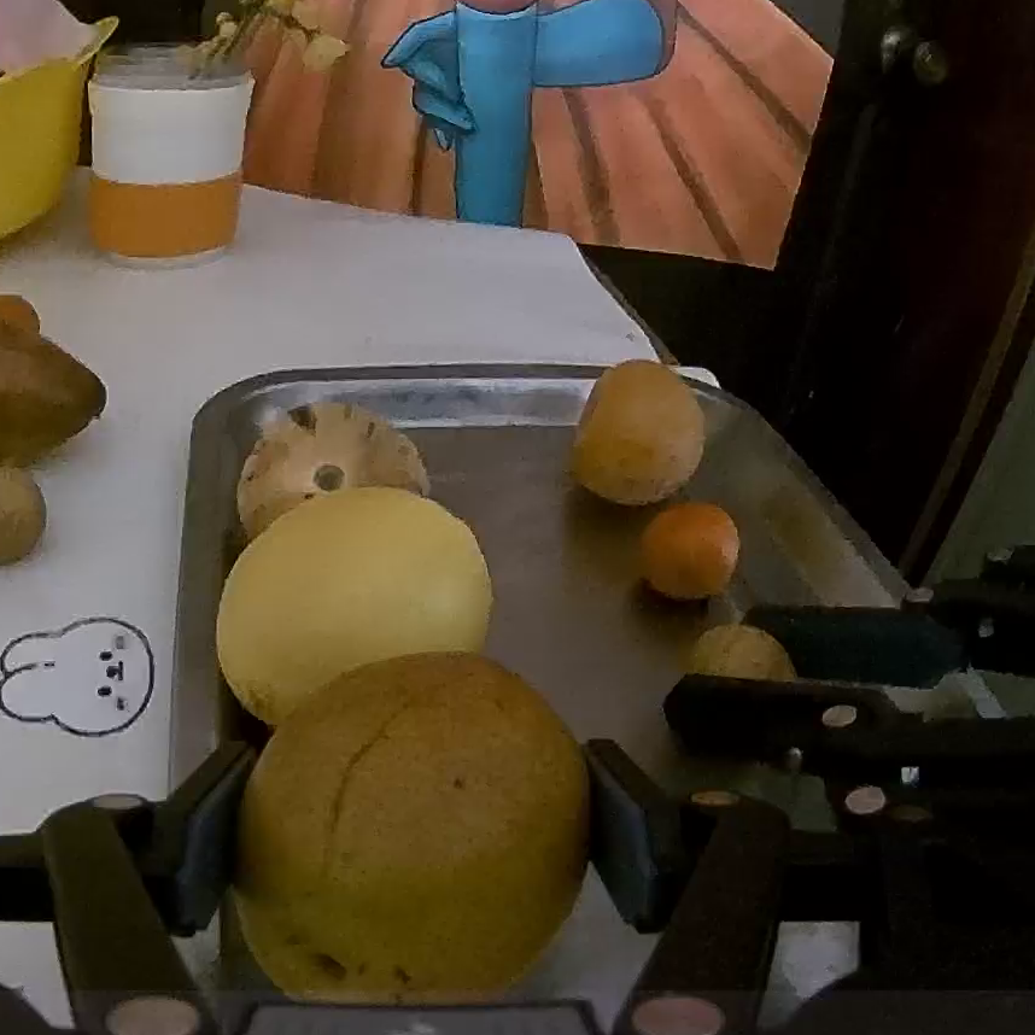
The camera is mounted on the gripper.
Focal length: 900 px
Between the cup at <164, 173> and the orange at <689, 549>, which is at greater depth? cup
Which one's further back, the ribbed fruit at <331, 462> or the large brown fruit at <409, 824>? ribbed fruit
Measure the straight-line distance from the ribbed fruit at <331, 462> to the orange at <689, 549>. (in cm) Round it. Just the number. 10
How far from the cup at <164, 173> is the yellow fruit at <355, 601>? (in cm) Round it. Just the number. 31
Planning a pinch grasp: is the orange at <689, 549> narrower than the 6.7 centimetres finger gap? yes
Which one's nearer, the tan fruit at <638, 432> or the yellow fruit at <355, 601>? yellow fruit
